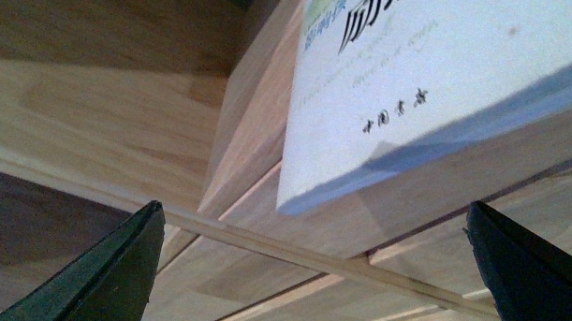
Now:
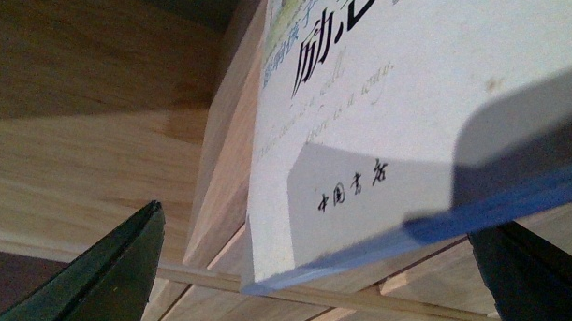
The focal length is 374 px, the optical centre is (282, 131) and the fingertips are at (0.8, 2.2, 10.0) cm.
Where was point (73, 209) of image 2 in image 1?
[103, 151]
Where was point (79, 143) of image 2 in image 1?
[110, 93]
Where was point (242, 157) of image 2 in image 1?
[272, 114]
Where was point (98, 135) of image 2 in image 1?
[128, 88]
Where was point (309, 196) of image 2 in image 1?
[354, 124]
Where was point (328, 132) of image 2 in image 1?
[374, 75]
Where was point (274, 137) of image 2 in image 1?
[318, 86]
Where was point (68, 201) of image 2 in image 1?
[99, 144]
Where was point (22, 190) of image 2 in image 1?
[59, 128]
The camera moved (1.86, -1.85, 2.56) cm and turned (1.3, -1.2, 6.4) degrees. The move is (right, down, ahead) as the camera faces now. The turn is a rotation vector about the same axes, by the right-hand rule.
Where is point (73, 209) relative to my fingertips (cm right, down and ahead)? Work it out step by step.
Match in image 1: (103, 151)
Lens distortion: small
With the camera's turn undone = (103, 151) rotated by (-1.3, 1.2, -6.4) degrees = (116, 179)
Parallax in x = 116 - 73 = 43 px
Pixels from centre = 116 - 282 = -166 px
Depth = (focal length · move right - pixels from centre · move ahead) / parallax = (374 · 1.86 - (-166) · 2.56) / 43 = (695.64 - (-424.96)) / 43 = 1120.6 / 43 = 26.1 cm
Right of the camera ≈ -14.8 cm
Down from the camera ≈ 5.5 cm
From the fingertips = (right, down, depth) - fingertips = (-14.8, 5.5, 26.1) - (0.8, 2.2, 10.0) = (-15.6, 3.3, 16.1) cm
Would closing now pinch that exact spot? no
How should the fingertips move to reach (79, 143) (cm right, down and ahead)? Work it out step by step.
Match in image 1: (110, 93)
Lens distortion: small
With the camera's turn undone = (110, 93) rotated by (-1.3, 1.2, -6.4) degrees = (117, 121)
Parallax in x = 117 - 79 = 38 px
Pixels from centre = 117 - 282 = -165 px
Depth = (focal length · move right - pixels from centre · move ahead) / parallax = (374 · 1.86 - (-165) · 2.56) / 38 = (695.64 - (-422.4)) / 38 = 1118.04 / 38 = 29.4 cm
Right of the camera ≈ -16.1 cm
Down from the camera ≈ 1.0 cm
From the fingertips = (right, down, depth) - fingertips = (-16.1, 1.0, 29.4) - (0.8, 2.2, 10.0) = (-16.9, -1.2, 19.4) cm
Would closing now pinch that exact spot? no
